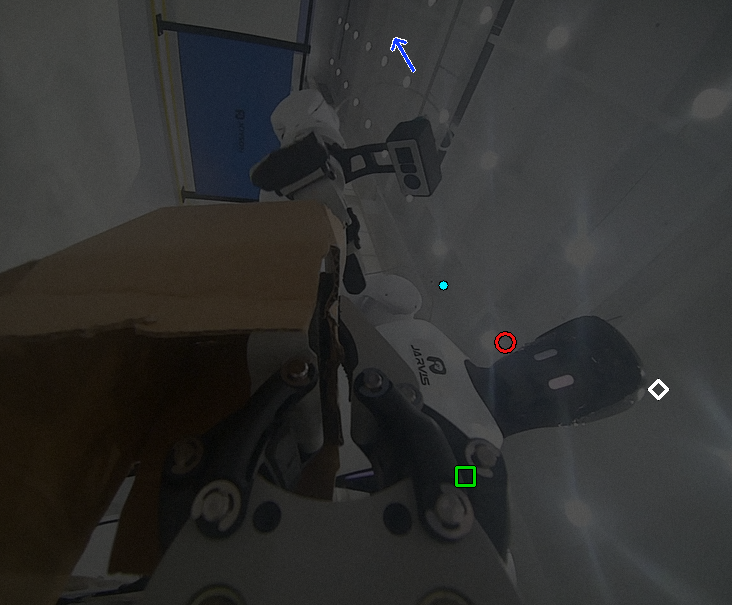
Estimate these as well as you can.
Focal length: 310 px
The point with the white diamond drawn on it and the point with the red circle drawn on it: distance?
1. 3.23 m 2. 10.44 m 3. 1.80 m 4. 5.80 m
3

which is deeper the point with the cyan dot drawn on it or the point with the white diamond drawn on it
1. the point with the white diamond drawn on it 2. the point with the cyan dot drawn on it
2

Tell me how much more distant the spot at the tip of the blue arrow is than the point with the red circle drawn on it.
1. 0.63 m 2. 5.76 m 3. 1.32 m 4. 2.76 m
3

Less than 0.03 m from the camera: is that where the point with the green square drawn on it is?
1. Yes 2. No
2

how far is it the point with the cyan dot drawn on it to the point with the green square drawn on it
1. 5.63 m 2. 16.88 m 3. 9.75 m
1

